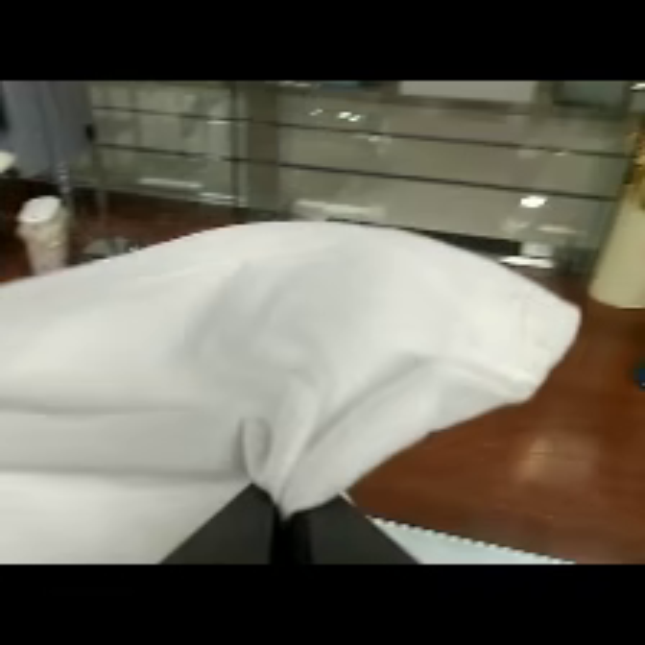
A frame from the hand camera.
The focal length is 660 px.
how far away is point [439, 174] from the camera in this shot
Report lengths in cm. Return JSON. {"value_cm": 193.1}
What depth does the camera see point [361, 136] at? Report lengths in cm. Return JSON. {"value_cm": 193.8}
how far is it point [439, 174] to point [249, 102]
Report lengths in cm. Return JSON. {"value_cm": 60.5}
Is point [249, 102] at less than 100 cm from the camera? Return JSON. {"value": false}
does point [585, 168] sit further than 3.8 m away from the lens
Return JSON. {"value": false}
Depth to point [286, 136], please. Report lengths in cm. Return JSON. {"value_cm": 201.0}
